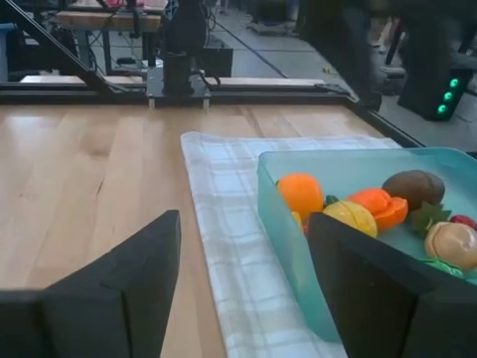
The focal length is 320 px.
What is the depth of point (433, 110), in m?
2.92
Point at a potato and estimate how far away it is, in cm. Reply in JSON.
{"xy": [415, 185], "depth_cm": 34.4}
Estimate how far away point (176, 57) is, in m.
0.60
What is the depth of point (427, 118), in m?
2.98
